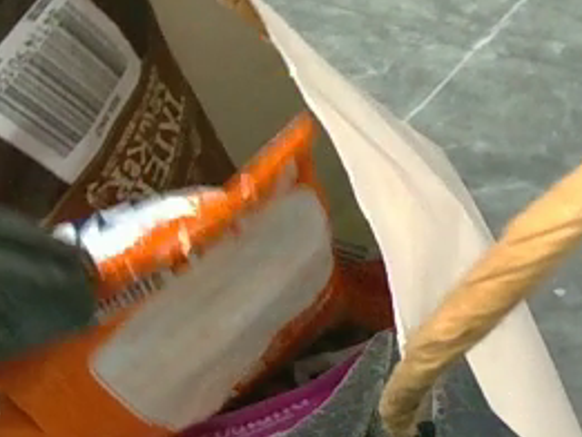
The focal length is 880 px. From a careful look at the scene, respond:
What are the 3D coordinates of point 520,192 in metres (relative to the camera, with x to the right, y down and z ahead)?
(0.126, -0.014, 0.472)

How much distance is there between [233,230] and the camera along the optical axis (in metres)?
0.174

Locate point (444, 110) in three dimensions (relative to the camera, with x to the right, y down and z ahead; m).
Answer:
(0.088, -0.062, 0.499)

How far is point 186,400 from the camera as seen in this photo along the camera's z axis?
0.195 meters

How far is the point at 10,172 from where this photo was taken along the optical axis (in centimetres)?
22.5

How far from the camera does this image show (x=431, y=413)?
10.3 cm

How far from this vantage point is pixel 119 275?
0.549ft

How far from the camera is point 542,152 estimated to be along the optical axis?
1.569ft

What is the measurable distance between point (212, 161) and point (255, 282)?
95mm

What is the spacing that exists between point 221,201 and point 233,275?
0.020m

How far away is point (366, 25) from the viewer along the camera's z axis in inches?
20.75

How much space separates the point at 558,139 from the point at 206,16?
0.291 meters

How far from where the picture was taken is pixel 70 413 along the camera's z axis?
0.606 ft

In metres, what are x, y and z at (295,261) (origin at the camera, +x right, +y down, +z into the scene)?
(0.001, 0.010, 0.195)

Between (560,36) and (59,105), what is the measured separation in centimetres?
35.7

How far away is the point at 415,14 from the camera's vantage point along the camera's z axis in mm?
524

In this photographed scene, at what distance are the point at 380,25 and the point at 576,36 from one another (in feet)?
0.383

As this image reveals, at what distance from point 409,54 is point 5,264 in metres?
0.394
